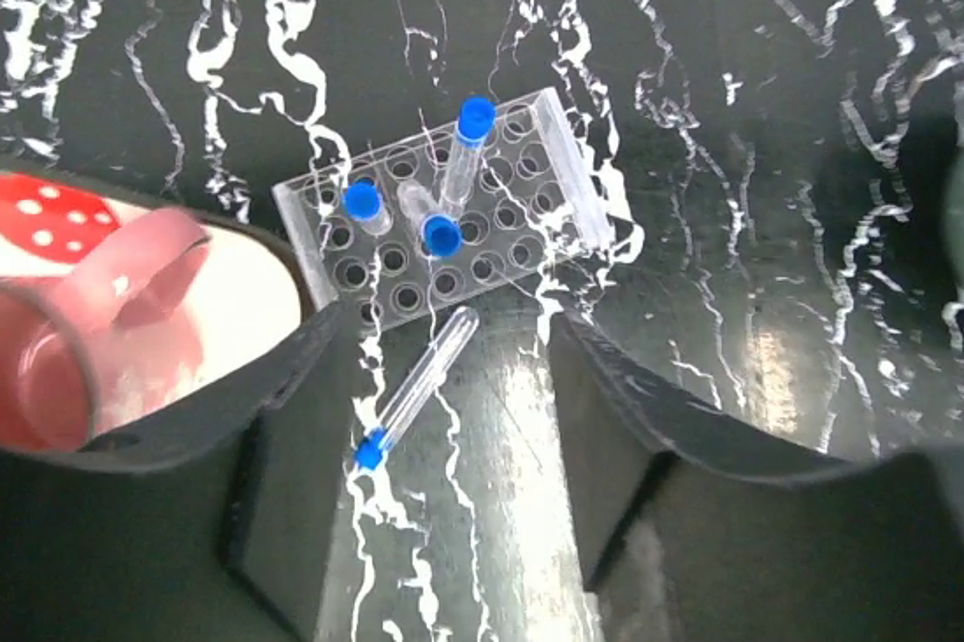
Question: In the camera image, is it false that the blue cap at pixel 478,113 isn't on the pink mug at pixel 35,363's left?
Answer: no

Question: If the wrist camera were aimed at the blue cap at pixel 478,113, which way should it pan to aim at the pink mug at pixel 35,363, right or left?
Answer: left

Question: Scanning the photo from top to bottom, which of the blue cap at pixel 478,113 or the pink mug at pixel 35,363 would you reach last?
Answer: the pink mug

